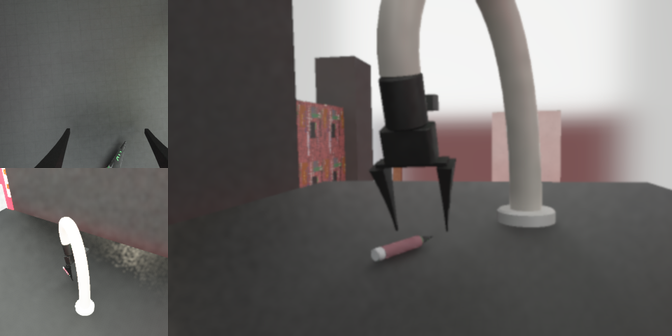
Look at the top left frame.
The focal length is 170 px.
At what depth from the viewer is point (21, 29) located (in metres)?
0.18

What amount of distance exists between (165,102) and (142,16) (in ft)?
0.29

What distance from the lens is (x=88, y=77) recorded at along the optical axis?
0.17 metres

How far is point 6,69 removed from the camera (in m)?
0.17

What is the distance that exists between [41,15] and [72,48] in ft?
0.15

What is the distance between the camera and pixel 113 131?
6.56 inches

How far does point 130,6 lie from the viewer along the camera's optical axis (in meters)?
0.17

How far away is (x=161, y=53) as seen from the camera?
0.17 metres

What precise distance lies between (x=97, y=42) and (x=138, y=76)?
0.174 ft

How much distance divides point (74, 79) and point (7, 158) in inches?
3.84

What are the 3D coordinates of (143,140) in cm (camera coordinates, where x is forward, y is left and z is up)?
(16.5, -5.8, -5.5)

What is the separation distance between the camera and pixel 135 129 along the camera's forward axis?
0.17 m

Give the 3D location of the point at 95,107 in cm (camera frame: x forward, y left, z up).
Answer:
(16.9, -1.1, -2.3)

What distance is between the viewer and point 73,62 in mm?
172

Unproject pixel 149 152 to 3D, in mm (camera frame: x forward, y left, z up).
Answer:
(164, -64, -67)

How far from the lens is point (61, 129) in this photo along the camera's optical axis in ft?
0.55
